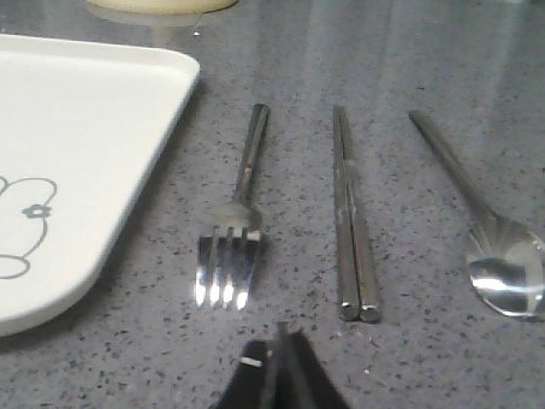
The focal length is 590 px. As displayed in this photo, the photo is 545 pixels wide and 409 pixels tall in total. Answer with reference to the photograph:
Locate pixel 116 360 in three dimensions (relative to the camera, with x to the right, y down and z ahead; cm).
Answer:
(-4.9, 4.9, 18.4)

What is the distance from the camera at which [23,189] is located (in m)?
0.26

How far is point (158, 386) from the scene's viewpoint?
0.18 meters

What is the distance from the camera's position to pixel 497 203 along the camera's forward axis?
28.1cm

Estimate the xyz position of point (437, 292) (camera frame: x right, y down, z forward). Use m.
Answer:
(0.062, 0.033, 0.221)

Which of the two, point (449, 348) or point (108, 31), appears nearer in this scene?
point (449, 348)

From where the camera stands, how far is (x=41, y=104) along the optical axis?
34.1 centimetres

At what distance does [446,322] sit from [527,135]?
18.5cm

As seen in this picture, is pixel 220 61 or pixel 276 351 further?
pixel 220 61

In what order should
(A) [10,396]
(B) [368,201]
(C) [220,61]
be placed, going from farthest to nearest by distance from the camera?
(C) [220,61] → (B) [368,201] → (A) [10,396]

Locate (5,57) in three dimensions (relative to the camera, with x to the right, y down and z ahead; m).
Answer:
(-0.177, -0.097, 0.397)

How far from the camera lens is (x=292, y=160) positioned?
12.01 inches

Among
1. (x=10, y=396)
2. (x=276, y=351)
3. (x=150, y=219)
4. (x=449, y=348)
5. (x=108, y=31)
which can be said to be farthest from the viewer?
(x=108, y=31)

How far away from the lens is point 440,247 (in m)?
0.25

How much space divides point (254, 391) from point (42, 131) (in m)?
0.26

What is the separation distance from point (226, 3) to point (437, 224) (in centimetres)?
37.3

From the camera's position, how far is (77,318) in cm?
19.8

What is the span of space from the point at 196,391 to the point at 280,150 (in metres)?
0.16

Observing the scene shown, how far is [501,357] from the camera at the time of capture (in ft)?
0.64

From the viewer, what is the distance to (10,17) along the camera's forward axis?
1.592ft

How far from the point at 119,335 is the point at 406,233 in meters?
0.13

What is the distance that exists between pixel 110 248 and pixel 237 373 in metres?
0.13

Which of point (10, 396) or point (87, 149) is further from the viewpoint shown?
point (87, 149)
